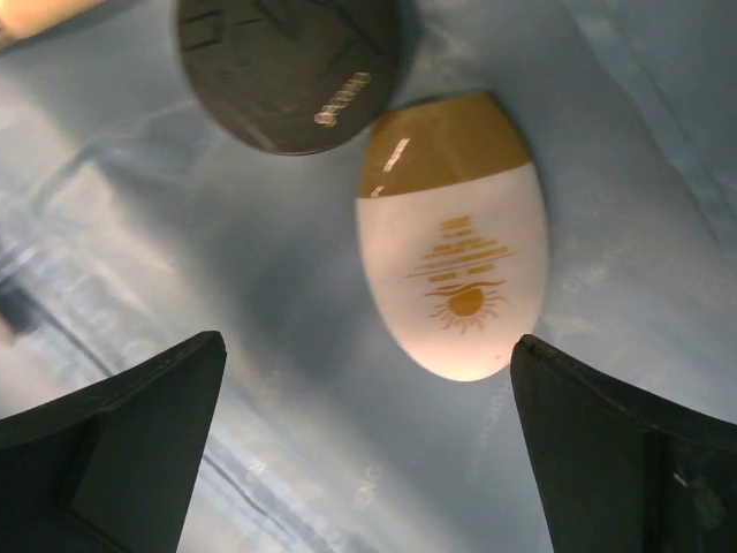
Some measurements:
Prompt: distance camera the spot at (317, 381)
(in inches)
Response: 7.3 inches

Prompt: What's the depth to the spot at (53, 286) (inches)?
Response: 6.9 inches

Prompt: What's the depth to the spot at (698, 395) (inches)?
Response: 7.0 inches

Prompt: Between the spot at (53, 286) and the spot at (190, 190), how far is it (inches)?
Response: 2.5 inches

